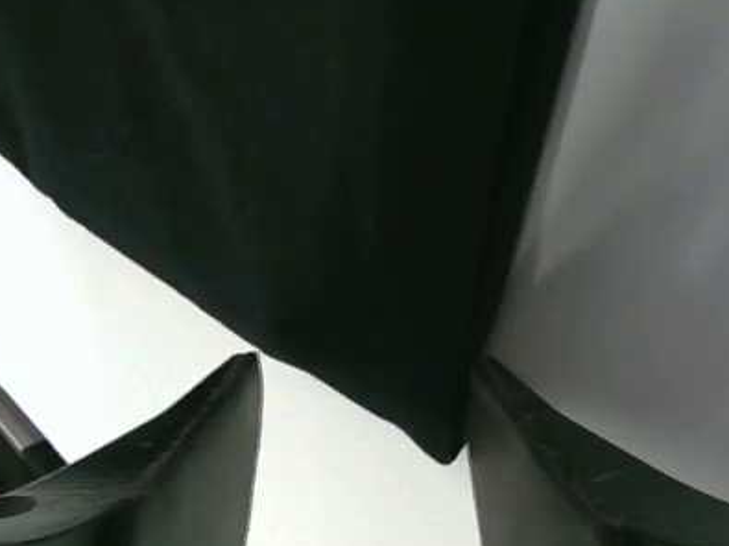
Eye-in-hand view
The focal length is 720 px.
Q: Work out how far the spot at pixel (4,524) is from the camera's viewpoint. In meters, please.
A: 0.06 m
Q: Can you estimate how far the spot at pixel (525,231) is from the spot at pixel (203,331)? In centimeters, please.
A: 12 cm
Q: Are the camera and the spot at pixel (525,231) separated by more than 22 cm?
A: no
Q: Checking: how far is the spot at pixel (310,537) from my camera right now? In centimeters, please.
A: 20 cm
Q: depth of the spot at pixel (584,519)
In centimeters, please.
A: 7 cm
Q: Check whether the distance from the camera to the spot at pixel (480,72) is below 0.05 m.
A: no
